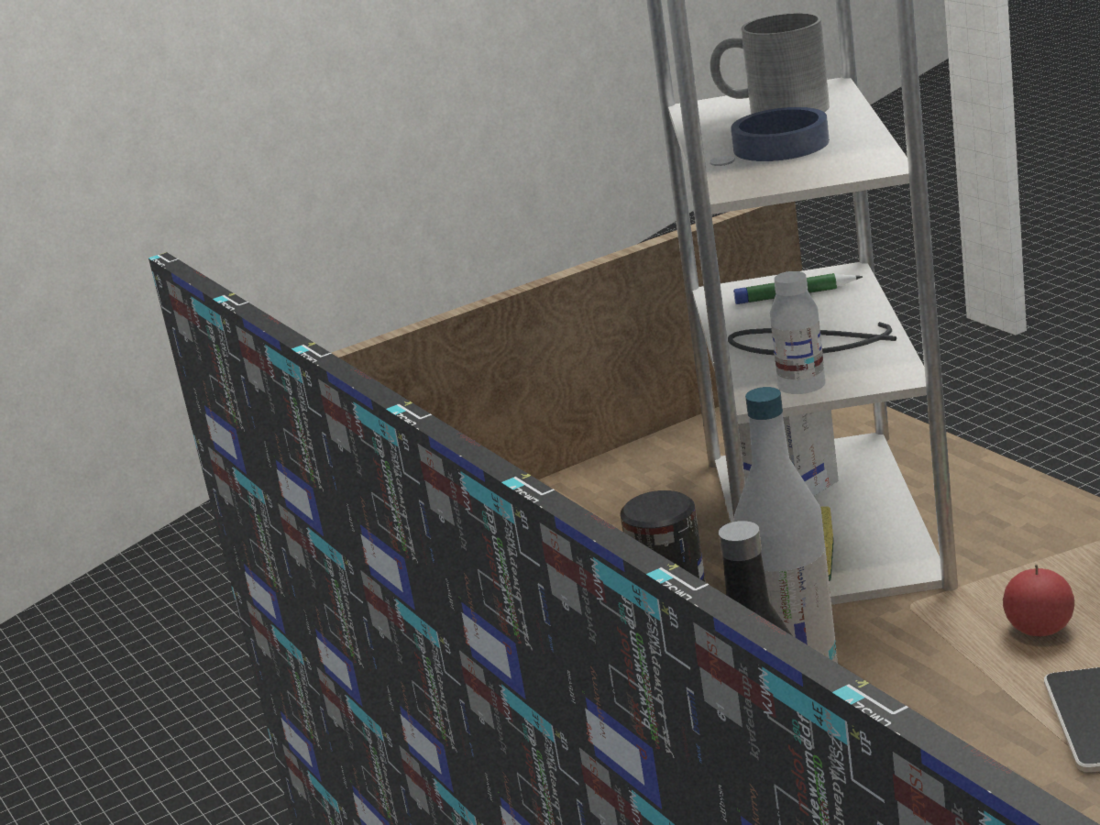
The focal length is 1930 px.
Q: Depth reading at the point at column 854, row 415?
a) 3.3m
b) 4.8m
c) 6.9m
d) 2.3m
A: d)
Q: Depth of the bottle @ column 796, row 335 from the viewer?
a) 0.6m
b) 1.1m
c) 1.8m
d) 0.4m
A: c)
Q: Where along the depth axis is the point at column 401, row 88, counting from the camera?
a) 1.0m
b) 0.5m
c) 2.1m
d) 4.4m
A: d)
Q: If I drew a straight line from the point at column 57, row 18 to the bottle @ column 796, row 335, how long would it be?
a) 3.3m
b) 1.6m
c) 2.3m
A: c)
